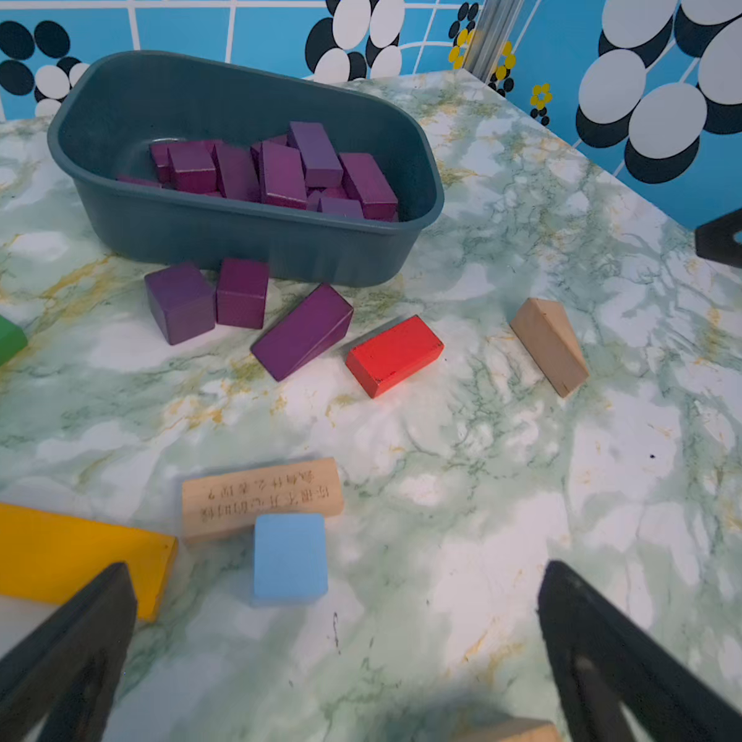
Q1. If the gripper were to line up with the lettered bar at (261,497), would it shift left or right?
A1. left

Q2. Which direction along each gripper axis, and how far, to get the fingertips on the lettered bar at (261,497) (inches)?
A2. 1.3 in to the left, then 2.4 in down, then 3.4 in forward

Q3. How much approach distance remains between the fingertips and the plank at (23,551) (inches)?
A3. approximately 2.0 in

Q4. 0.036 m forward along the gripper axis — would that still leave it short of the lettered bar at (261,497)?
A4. yes

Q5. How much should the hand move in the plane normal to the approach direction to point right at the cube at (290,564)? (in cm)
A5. 1.6 cm to the left, then 6.6 cm down

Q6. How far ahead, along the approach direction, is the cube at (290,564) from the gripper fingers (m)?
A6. approximately 0.054 m

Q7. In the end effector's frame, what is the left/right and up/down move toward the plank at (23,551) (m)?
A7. 0.122 m to the left, then 0.055 m down

